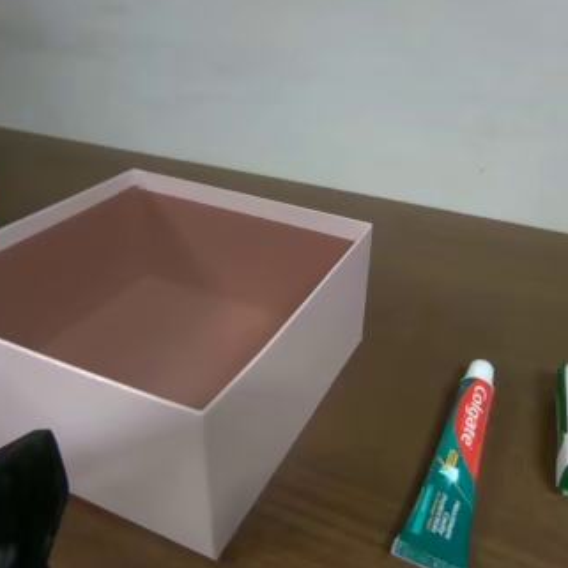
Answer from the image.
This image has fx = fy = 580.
Move the jaws to point at the toothpaste tube at (434, 542): how far each way?
4.3cm right; 16.1cm down.

Looking down the gripper's axis, how far ahead of the tips is the toothpaste tube at (434, 542)?
Approx. 11.3cm.

